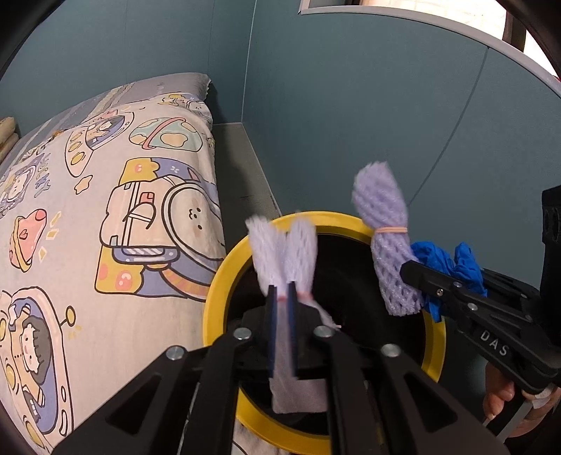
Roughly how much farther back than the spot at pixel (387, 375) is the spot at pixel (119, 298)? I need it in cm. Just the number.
12.4
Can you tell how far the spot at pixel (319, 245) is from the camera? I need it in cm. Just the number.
27.5
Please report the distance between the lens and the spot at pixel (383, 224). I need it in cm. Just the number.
15.6
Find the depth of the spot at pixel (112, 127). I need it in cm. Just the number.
39.0
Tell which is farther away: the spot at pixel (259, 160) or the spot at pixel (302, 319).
spot at pixel (259, 160)
